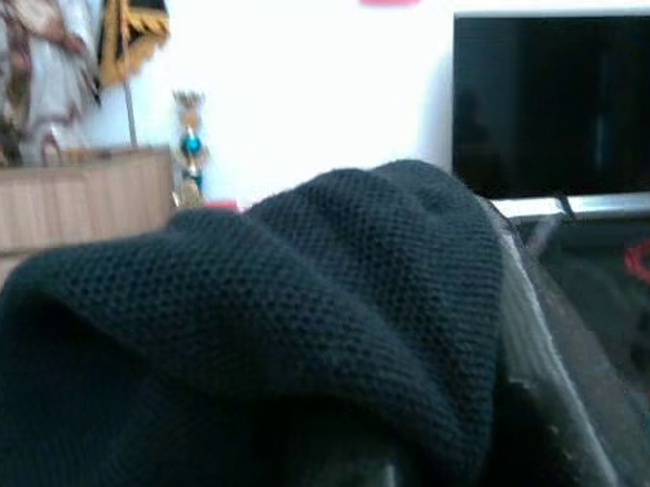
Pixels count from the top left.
Q: How far away does the spot at pixel (30, 389) sit from the point where this was shot?
A: 0.071 meters.
Q: The spot at pixel (30, 389) from the spot at pixel (7, 304), distance?
A: 0.012 meters.
Q: how far away is the spot at pixel (190, 448) from the spot at pixel (239, 215)
A: 0.029 meters.
Q: depth check: the spot at pixel (31, 239) vs the spot at pixel (7, 304), which is farther
A: The spot at pixel (31, 239).
Q: If I'm looking through this camera, how far away is the spot at pixel (411, 331)?
A: 0.057 meters.
Q: Determine whether the spot at pixel (190, 448) is located at a distance greater than 0.05 meters from the camera.
A: Yes.
Q: Estimate the distance between the camera and the spot at pixel (239, 215).
A: 0.064 meters.
Q: What's the distance between the spot at pixel (31, 239) and the spot at pixel (215, 252)?
A: 1.109 meters.
